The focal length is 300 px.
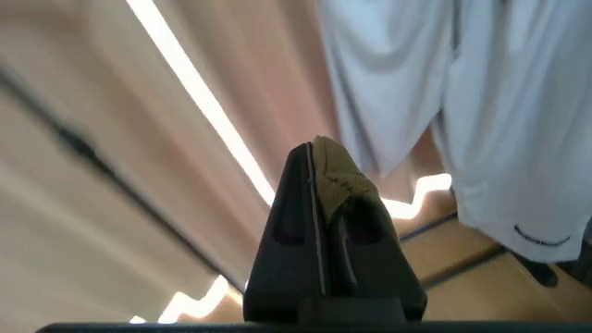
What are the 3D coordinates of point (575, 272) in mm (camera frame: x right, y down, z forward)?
(721, 277, 770)

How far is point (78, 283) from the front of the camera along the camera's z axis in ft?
2.822

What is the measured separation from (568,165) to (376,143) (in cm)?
36.0

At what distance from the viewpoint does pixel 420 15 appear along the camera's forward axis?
0.493 meters

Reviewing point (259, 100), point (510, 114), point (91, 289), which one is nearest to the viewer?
point (510, 114)

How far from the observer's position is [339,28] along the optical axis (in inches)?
23.35

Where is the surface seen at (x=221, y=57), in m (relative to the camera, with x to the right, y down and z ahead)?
(-0.144, -0.213, 0.601)

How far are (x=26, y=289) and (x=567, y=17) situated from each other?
1.275 m

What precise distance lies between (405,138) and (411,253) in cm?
49.3

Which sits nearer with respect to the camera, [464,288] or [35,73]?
[35,73]

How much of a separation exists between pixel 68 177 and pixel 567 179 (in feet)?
3.115

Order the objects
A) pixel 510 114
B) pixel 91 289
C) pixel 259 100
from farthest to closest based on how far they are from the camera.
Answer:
pixel 91 289, pixel 259 100, pixel 510 114

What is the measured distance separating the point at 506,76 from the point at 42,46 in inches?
29.56

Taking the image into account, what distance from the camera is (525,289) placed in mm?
823

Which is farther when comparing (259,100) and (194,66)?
(259,100)

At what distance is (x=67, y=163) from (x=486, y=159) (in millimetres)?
871

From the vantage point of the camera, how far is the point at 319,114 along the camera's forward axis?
28.57 inches

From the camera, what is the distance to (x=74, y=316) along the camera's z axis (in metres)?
0.956

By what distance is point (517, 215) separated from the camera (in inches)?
24.91

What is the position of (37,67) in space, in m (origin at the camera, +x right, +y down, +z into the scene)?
(-0.432, -0.164, 0.505)

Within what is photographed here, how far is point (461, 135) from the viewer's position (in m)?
0.583

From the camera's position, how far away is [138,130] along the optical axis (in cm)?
65.8
